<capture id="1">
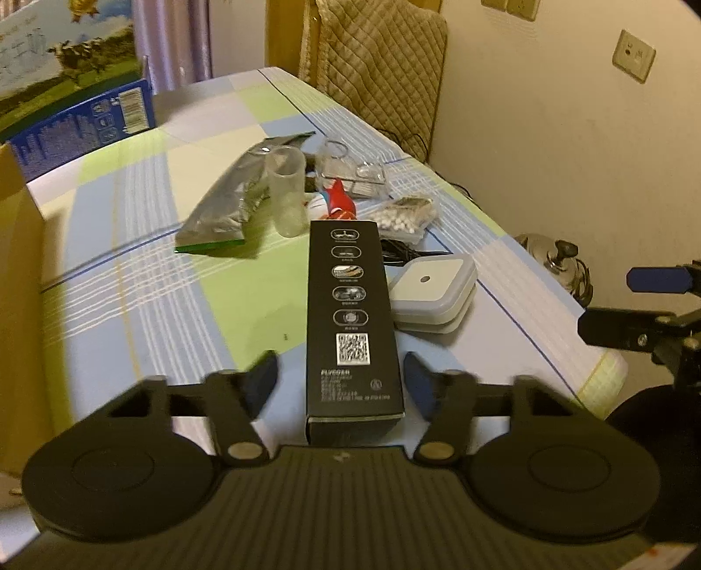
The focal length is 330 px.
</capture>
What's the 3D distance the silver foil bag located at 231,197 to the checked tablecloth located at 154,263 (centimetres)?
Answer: 9.9
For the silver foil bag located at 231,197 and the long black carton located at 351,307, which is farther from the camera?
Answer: silver foil bag
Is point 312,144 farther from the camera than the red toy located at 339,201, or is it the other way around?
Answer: point 312,144
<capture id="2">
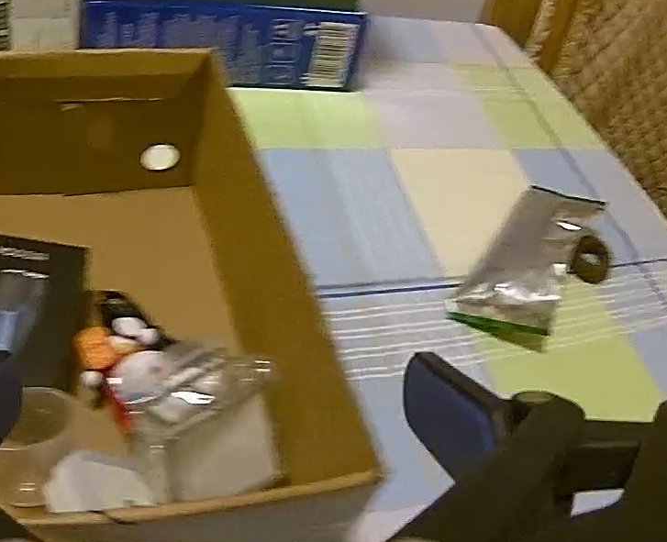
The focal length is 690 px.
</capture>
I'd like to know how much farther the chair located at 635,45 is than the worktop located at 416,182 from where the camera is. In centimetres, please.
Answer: 30.4
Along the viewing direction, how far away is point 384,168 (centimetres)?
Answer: 62.7
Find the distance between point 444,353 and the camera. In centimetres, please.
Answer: 49.0
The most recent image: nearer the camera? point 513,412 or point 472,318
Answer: point 513,412
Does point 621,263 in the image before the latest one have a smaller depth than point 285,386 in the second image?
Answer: No.
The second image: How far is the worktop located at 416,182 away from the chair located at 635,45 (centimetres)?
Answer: 55.2
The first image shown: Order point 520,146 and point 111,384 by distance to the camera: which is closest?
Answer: point 111,384
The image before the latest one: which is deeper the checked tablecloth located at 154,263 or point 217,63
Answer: point 217,63
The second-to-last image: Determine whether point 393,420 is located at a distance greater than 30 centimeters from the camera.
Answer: No.
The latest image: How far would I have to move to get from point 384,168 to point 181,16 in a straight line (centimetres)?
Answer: 23.6
